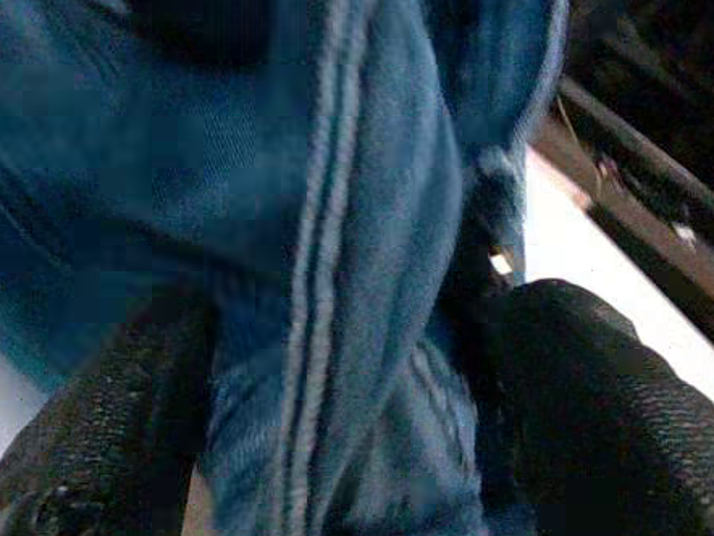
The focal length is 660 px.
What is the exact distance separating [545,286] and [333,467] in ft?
0.129

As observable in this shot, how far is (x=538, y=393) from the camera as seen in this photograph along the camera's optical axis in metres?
0.084

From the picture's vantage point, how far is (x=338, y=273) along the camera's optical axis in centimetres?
7.1

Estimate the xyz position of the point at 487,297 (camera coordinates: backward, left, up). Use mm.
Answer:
(-100, -19, -4)

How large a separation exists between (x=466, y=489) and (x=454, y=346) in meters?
0.022

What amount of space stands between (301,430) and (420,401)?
0.076 ft

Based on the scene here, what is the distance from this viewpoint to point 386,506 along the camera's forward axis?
3.67 inches

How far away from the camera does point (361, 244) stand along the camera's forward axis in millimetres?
71

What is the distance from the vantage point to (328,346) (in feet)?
0.235

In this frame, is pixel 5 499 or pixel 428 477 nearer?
pixel 5 499

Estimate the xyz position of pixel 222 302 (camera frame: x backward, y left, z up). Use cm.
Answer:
(-10.0, 2.1, -0.5)

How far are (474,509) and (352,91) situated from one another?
0.067 m

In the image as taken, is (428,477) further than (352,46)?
Yes

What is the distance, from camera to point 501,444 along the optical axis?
9.7 cm

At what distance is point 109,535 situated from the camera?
0.062 m

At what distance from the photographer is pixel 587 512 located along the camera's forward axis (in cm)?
7.4

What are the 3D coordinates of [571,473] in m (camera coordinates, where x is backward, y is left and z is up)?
(-0.077, -0.024, -0.023)

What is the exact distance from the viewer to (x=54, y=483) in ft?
0.194

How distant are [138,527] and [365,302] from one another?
0.110 ft

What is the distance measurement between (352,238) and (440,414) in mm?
36

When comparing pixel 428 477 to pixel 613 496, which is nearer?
pixel 613 496
